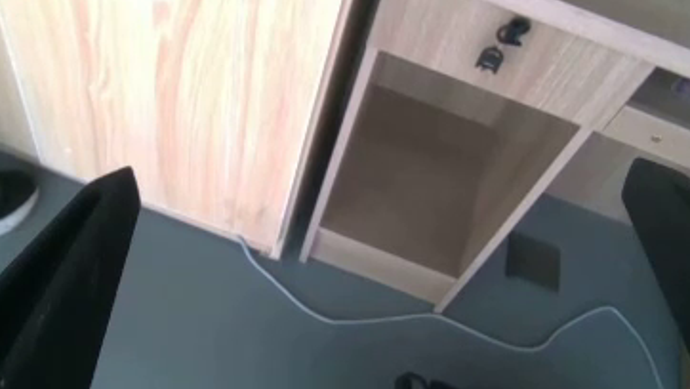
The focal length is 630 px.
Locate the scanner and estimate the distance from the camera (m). I can't find the scanner in this picture.
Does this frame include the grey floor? yes
